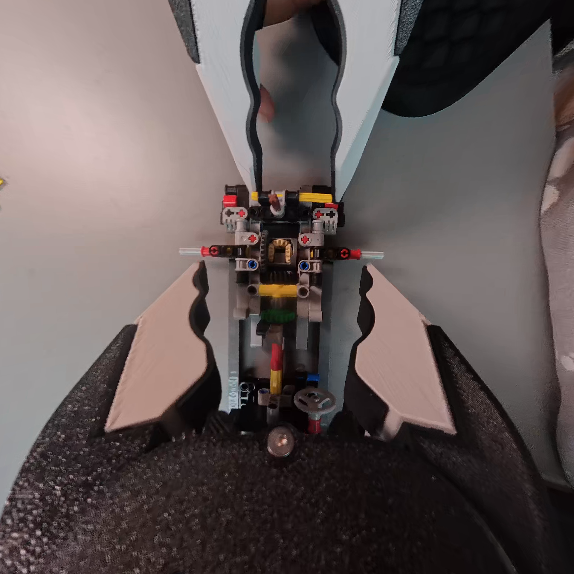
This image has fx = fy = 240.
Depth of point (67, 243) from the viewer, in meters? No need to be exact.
0.18 m.
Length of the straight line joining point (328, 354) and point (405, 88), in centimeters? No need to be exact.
18 cm.
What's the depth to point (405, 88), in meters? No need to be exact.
0.15 m.
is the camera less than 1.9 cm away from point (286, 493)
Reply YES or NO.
NO.
